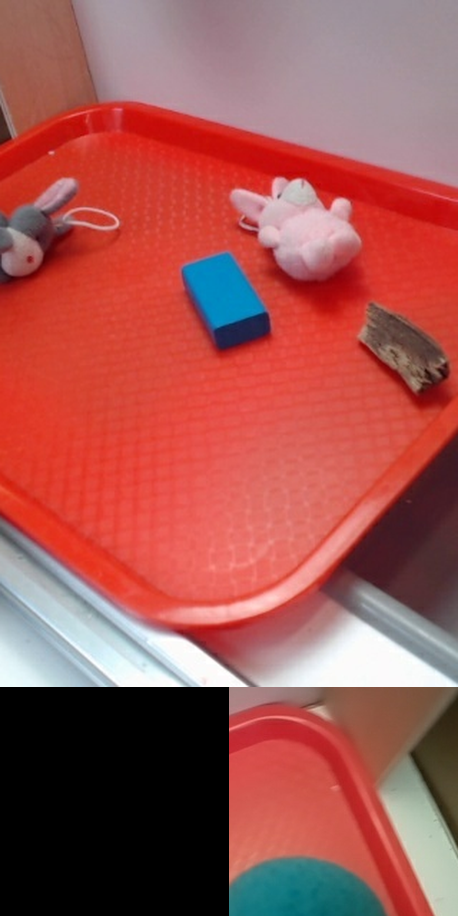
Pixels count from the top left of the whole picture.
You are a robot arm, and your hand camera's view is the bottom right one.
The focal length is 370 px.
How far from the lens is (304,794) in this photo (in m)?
0.294

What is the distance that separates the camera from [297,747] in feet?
1.004

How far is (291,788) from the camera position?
294 millimetres

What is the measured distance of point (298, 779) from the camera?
29.7 cm

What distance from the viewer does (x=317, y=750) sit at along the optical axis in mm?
305

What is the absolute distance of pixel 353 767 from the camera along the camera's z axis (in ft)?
0.950

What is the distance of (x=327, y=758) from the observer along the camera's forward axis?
0.303 m
